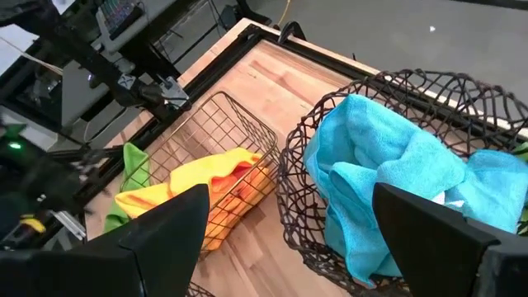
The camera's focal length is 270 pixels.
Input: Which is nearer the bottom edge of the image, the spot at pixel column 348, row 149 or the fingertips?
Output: the fingertips
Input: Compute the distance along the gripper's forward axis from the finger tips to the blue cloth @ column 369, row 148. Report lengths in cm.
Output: 21.1 cm
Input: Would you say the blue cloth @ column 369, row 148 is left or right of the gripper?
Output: right
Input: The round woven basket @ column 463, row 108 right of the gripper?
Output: yes
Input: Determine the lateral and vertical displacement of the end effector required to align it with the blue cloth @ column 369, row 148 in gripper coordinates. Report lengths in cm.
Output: right: 11.1 cm, then down: 5.9 cm
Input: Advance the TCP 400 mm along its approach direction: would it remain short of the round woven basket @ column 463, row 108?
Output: no
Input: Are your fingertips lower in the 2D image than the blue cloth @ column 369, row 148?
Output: yes
